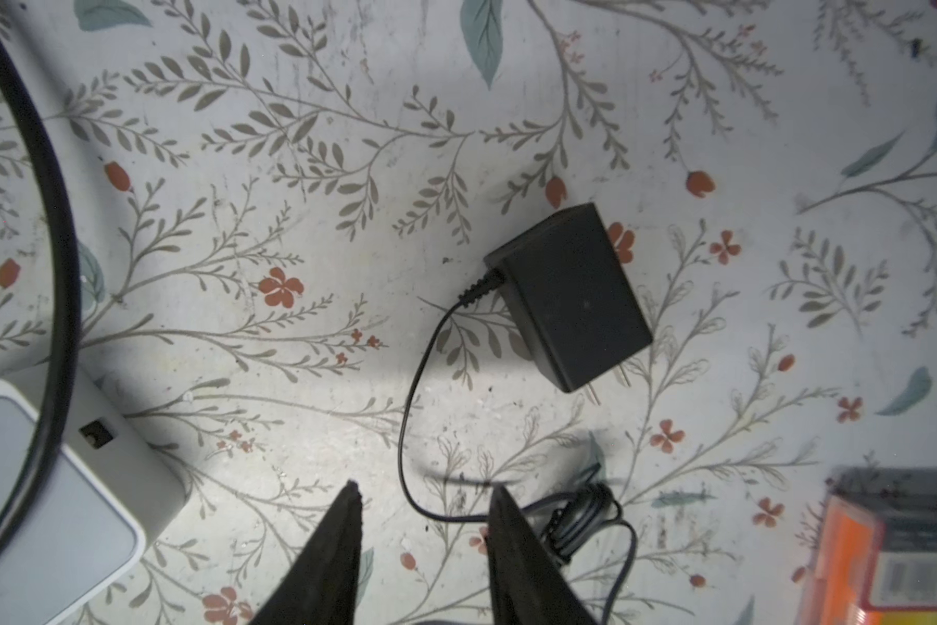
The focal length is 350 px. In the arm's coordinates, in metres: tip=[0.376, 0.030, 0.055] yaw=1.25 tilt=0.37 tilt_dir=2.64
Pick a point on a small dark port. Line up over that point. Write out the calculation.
Small dark port: pixel (96, 433)
Where the gripper would land: (414, 428)
Error right in the picture ≈ -0.111 m
Error up in the picture ≈ 0.006 m
Picture right, in the arm's axes = (cos(yaw), sin(yaw)) = (cos(1.25), sin(1.25)) = (0.315, 0.949)
Picture up, in the arm's axes = (-sin(yaw), cos(yaw)) = (-0.949, 0.315)
Move = error right × picture right + error up × picture up = -0.111 × (0.315, 0.949) + 0.006 × (-0.949, 0.315) = (-0.041, -0.103) m
Target = tip + move = (0.376, 0.030) + (-0.041, -0.103) = (0.335, -0.073) m
Length of the move = √((-0.041)² + (-0.103)²) = 0.111 m
Lined up to begin with (within 0.02 m)? 0.111 ≥ 0.02, so no
